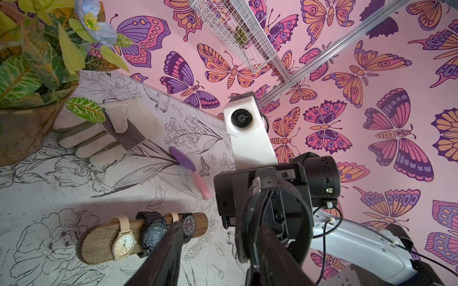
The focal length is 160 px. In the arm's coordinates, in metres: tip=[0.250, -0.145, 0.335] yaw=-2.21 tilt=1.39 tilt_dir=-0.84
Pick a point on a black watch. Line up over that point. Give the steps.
Black watch: at (189, 224)
Going straight down, the gripper lands: below the picture
Gap right in the picture ≈ 0.147 m
Gap up in the picture ≈ 0.108 m
Picture right, in the arm's axes = (cos(yaw), sin(yaw)) = (cos(-2.21), sin(-2.21)) = (-0.597, -0.803)
Picture up, in the arm's axes = (-sin(yaw), cos(yaw)) = (0.803, -0.597)
Move = gap right · picture right + gap up · picture up = 0.147 · (-0.597, -0.803) + 0.108 · (0.803, -0.597) = (-0.001, -0.183) m
Goal = tip + move = (0.250, -0.145) + (-0.001, -0.183) = (0.249, -0.328) m
Distance to move = √((-0.001)² + (-0.183)²) = 0.183 m
Already lined up (within 0.02 m)? 0.183 ≥ 0.02, so no
